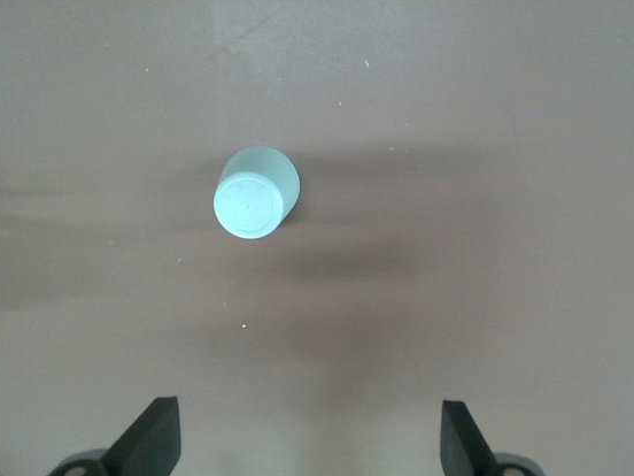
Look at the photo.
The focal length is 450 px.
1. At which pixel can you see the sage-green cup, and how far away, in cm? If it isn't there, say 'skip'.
(255, 196), 35.4 cm
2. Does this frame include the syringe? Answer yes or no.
no
